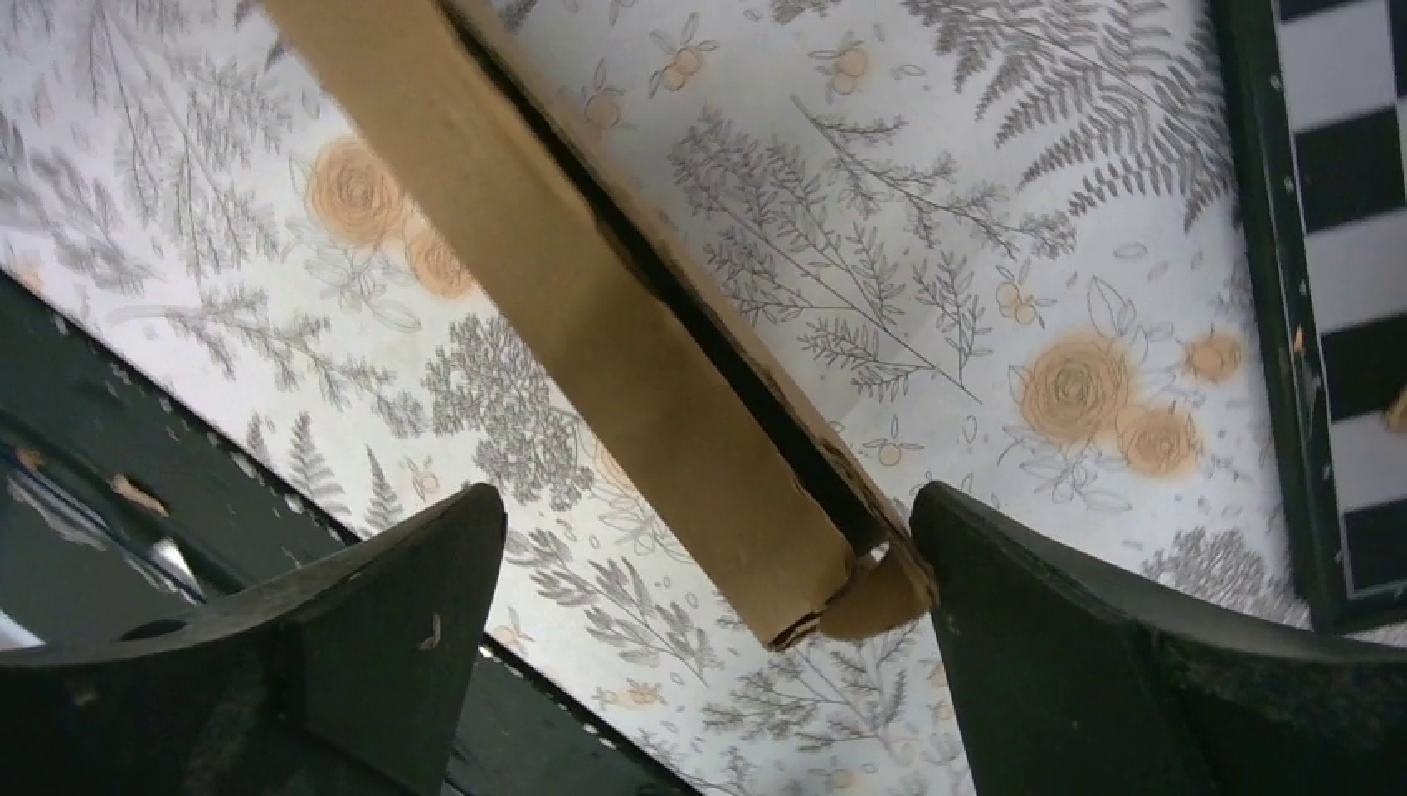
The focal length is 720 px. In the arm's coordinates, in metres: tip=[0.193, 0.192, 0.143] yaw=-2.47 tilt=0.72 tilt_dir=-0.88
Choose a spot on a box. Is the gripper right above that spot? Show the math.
Box: pixel (696, 410)
Going straight down, the gripper lands at: (707, 485)
Offset right in the image ≈ -0.003 m
Offset up in the image ≈ 0.016 m
Image right, in the arm's axes = (cos(yaw), sin(yaw)) = (cos(-2.47), sin(-2.47)) = (-0.783, -0.622)
Image up, in the arm's axes = (-sin(yaw), cos(yaw)) = (0.622, -0.783)
Move = offset right × image right + offset up × image up = -0.003 × (-0.783, -0.622) + 0.016 × (0.622, -0.783) = (0.012, -0.011) m
New position = tip + move = (0.193, 0.192) + (0.012, -0.011) = (0.205, 0.181) m
Length of the move = √(0.012² + (-0.011)²) = 0.016 m
Lined up (within 0.02 m)? 0.016 < 0.02, so yes
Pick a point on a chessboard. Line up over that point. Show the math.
Chessboard: pixel (1311, 50)
Going straight down, the gripper lands at: (707, 485)
Offset right in the image ≈ 0.203 m
Offset up in the image ≈ 0.121 m
Image right, in the arm's axes = (cos(yaw), sin(yaw)) = (cos(-2.47), sin(-2.47)) = (-0.783, -0.622)
Image up, in the arm's axes = (-sin(yaw), cos(yaw)) = (0.622, -0.783)
Move = offset right × image right + offset up × image up = 0.203 × (-0.783, -0.622) + 0.121 × (0.622, -0.783) = (-0.084, -0.221) m
New position = tip + move = (0.193, 0.192) + (-0.084, -0.221) = (0.109, -0.029) m
Length of the move = √((-0.084)² + (-0.221)²) = 0.236 m
Lined up before the move (within 0.02 m)? 0.236 ≥ 0.02, so no
